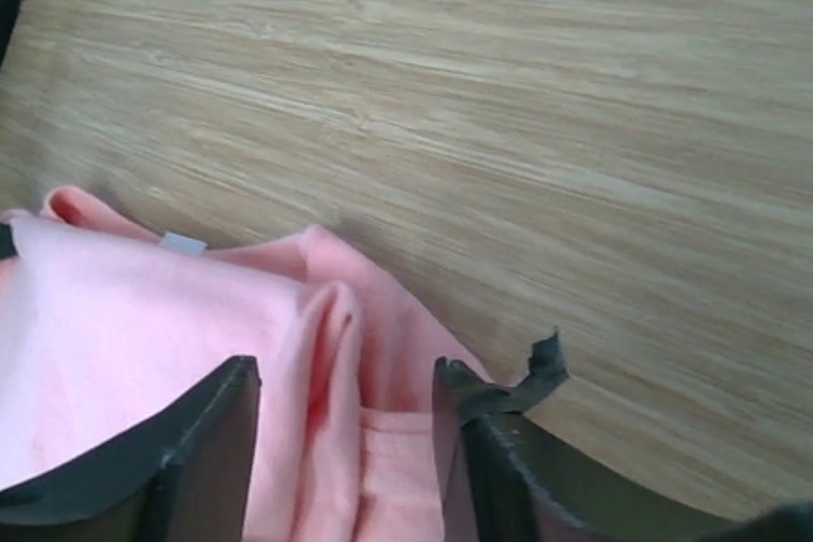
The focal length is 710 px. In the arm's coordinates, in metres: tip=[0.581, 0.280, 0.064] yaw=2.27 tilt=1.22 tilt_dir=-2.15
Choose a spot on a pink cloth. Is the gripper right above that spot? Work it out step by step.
Pink cloth: at (89, 331)
Spot straight below the gripper: (422, 394)
Gap right in the image ≈ -0.130 m
Gap up in the image ≈ 0.028 m
Image right, in the arm's axes = (cos(yaw), sin(yaw)) = (cos(2.27), sin(2.27)) = (-0.644, 0.765)
Image up, in the arm's axes = (-sin(yaw), cos(yaw)) = (-0.765, -0.644)
Move = gap right × image right + gap up × image up = -0.130 × (-0.644, 0.765) + 0.028 × (-0.765, -0.644) = (0.062, -0.117) m
Target = tip + move = (0.581, 0.280) + (0.062, -0.117) = (0.643, 0.163) m
Distance to move = √(0.062² + (-0.117)²) = 0.132 m
Lined up (within 0.02 m)? 0.132 ≥ 0.02, so no
